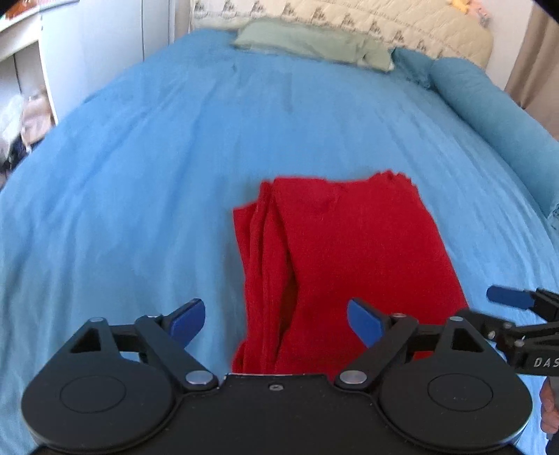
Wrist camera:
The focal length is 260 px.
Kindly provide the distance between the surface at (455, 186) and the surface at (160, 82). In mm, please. 663
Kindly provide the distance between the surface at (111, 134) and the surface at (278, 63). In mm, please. 589
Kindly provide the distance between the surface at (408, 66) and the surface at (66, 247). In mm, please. 1392
